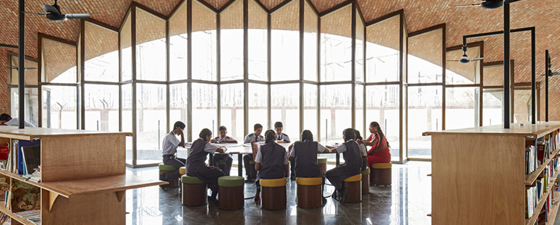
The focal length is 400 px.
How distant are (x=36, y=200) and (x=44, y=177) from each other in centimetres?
76

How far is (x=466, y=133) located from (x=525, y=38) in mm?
11369

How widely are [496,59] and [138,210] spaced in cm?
1217

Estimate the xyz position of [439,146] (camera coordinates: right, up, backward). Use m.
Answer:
(1.42, -0.31, -3.57)

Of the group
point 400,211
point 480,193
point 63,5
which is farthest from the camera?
point 63,5

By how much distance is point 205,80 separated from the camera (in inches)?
438

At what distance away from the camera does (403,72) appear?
11.7 meters

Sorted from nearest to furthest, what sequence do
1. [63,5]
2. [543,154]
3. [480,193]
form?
[480,193]
[543,154]
[63,5]

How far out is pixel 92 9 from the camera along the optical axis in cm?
1080

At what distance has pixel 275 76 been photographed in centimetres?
1138

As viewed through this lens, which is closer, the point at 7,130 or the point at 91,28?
the point at 7,130

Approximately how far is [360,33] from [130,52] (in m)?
6.42

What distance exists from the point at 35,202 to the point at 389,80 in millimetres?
9740

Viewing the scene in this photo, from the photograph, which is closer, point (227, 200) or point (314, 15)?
point (227, 200)

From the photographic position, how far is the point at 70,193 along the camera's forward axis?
9.72 ft

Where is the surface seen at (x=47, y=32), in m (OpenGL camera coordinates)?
(-6.44, 2.21, -11.44)

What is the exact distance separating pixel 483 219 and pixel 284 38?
345 inches

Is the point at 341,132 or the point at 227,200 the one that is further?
the point at 341,132

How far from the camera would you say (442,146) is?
11.6 ft

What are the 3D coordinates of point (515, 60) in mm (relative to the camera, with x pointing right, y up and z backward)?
(7986, 1771, -13550)

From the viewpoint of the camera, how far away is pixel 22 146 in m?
3.59

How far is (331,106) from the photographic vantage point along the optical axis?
37.9ft

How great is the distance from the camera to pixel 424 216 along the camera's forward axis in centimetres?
549
